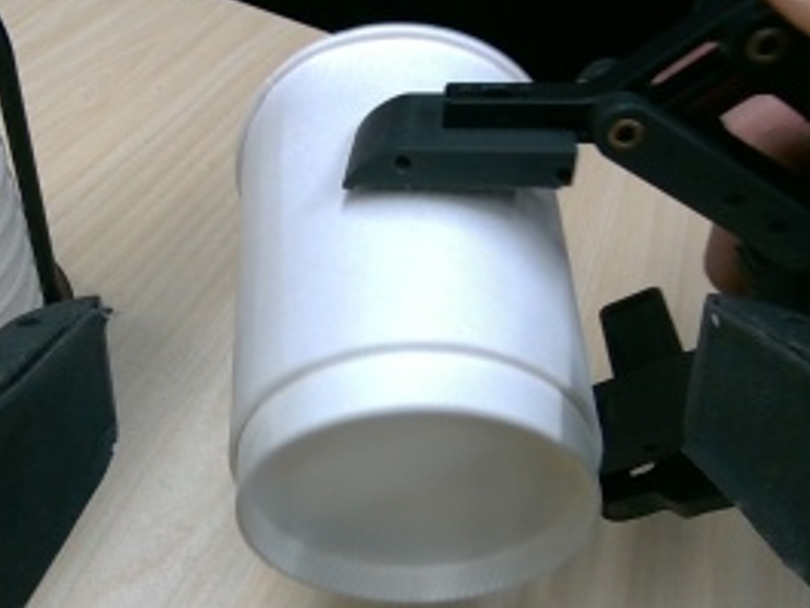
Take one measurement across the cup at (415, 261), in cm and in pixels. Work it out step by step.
Physical size ≈ 13.7 cm
Edges: (415, 25), (415, 600)
Size in the image = 600 − 25 = 575 px
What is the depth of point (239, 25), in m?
0.43
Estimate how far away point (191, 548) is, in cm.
20.8
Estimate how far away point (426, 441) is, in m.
0.12
